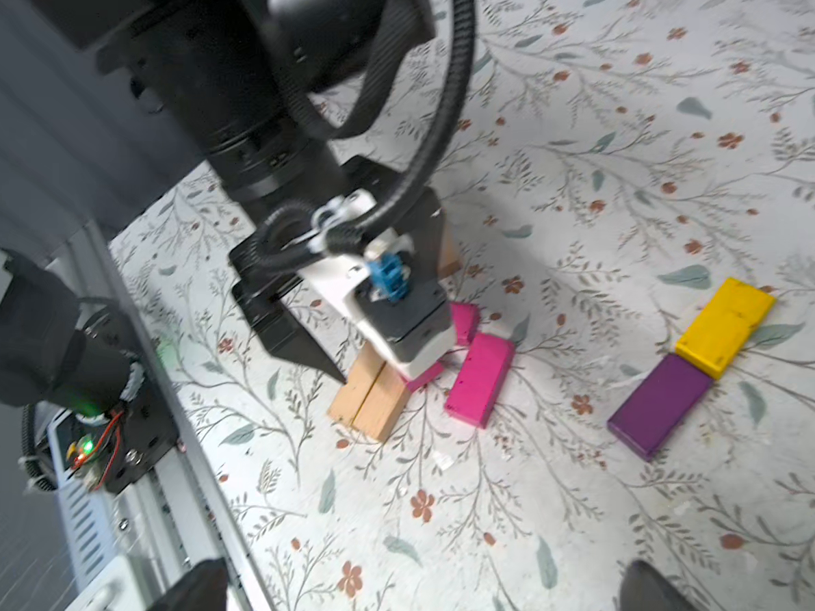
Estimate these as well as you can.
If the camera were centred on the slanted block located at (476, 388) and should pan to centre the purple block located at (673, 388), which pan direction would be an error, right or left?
left
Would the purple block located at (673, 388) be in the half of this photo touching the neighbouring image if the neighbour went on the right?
yes
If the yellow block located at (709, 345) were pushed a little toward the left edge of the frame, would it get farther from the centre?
no
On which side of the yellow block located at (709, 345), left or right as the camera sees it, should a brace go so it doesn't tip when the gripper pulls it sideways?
left
